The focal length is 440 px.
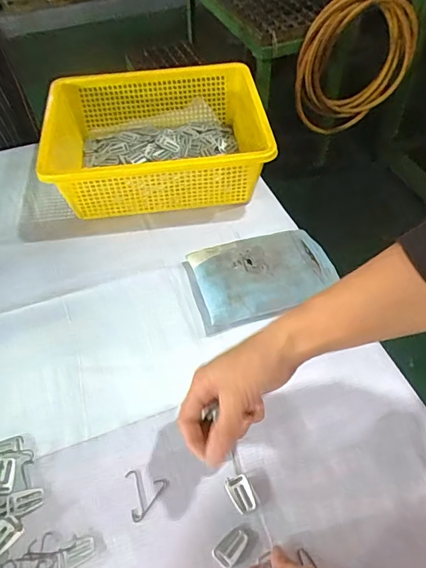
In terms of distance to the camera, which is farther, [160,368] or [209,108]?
[209,108]

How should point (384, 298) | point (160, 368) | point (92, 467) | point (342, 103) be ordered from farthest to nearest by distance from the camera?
point (342, 103) > point (160, 368) > point (92, 467) > point (384, 298)

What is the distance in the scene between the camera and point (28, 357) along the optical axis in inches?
19.64

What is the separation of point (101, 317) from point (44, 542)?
0.233 meters

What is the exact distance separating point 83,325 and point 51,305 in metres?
0.055

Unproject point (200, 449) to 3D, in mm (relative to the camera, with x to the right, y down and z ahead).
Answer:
(-10, 135, 361)

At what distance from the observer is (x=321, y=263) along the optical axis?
21.32 inches

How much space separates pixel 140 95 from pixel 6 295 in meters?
0.383

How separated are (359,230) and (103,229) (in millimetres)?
1540

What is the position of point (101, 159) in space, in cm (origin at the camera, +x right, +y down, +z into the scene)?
(-17.7, -19.7, 70.3)

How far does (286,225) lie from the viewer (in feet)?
2.050

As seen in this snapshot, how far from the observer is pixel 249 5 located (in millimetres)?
1362

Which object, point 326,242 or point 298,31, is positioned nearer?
point 298,31

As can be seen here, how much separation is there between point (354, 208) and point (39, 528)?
1751 millimetres

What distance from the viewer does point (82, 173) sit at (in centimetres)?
53.8

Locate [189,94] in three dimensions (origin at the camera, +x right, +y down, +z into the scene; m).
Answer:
(-0.040, -0.319, 0.747)

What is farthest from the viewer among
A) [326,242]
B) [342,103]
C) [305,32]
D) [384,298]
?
[326,242]

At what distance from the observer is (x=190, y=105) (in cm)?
77.4

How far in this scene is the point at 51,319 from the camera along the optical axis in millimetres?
527

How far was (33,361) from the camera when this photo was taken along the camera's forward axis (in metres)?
0.496

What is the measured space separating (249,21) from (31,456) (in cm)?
131.9

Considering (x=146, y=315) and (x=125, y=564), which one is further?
(x=146, y=315)

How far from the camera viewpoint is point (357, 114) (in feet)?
4.927
